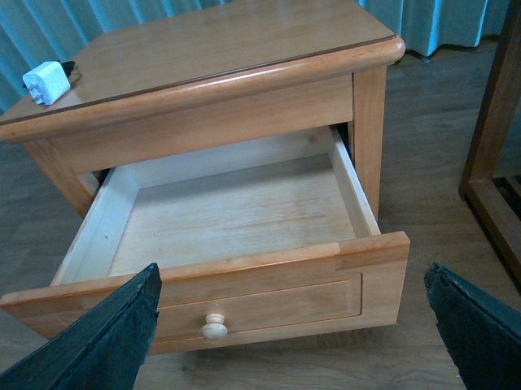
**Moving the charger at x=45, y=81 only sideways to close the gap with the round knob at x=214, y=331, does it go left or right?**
Right.

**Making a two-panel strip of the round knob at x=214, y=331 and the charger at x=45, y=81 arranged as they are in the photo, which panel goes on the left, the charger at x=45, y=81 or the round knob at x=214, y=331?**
The charger.

